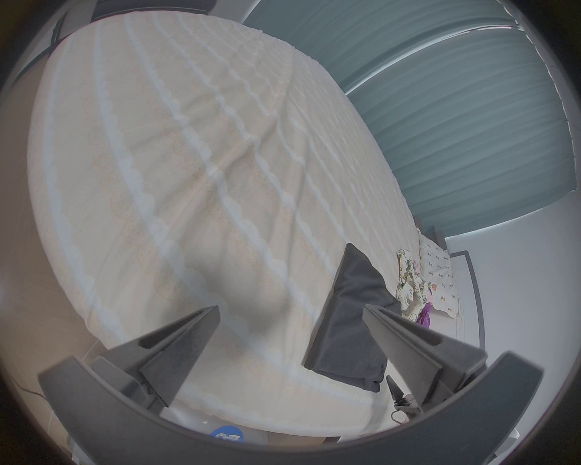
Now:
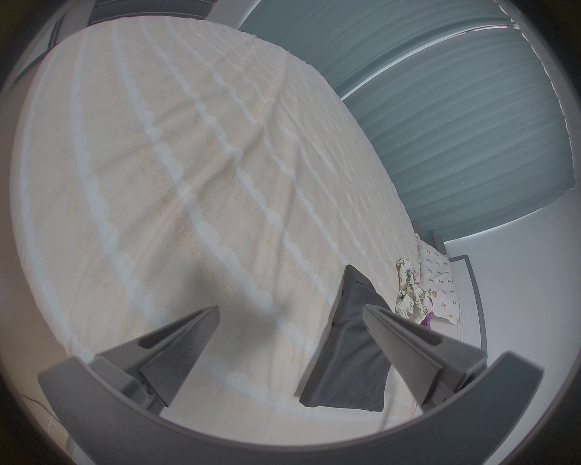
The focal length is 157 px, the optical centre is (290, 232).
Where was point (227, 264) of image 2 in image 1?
[248, 234]
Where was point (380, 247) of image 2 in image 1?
[382, 236]
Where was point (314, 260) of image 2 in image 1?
[322, 239]
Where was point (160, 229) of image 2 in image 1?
[192, 200]
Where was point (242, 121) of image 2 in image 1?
[257, 113]
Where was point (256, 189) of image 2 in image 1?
[271, 173]
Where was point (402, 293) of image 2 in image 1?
[402, 282]
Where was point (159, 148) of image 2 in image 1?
[188, 132]
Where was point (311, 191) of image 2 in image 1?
[319, 178]
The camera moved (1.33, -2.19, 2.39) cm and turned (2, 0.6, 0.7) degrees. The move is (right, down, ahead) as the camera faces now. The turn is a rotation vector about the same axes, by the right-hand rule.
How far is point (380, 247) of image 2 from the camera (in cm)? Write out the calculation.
Same point in image 1: (382, 236)
Lens distortion: too large to triangulate
Depth by eye ≈ 42.4 cm
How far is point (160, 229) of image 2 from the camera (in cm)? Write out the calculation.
Same point in image 1: (192, 200)
Lens distortion: too large to triangulate
Depth by eye ≈ 10.4 cm
